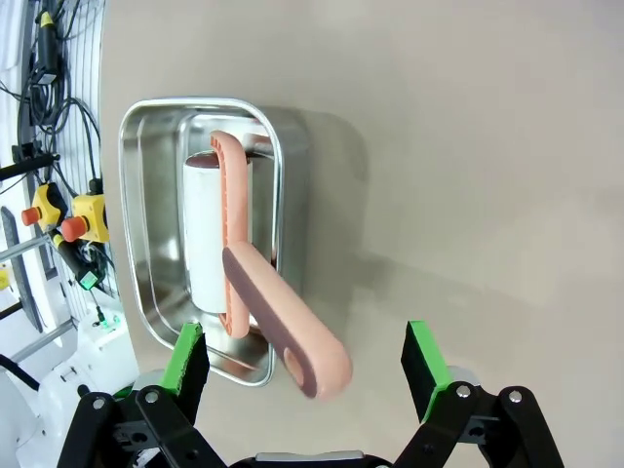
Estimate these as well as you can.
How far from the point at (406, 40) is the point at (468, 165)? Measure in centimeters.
My estimate is 7.7cm.

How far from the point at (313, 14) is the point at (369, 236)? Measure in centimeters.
My estimate is 14.1cm.

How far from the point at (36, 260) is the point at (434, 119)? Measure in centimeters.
My estimate is 97.2cm.

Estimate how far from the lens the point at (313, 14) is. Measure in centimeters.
The depth is 18.3cm.

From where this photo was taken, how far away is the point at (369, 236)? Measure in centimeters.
I'd estimate 21.6cm.

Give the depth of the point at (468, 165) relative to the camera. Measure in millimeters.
It's about 177mm away.

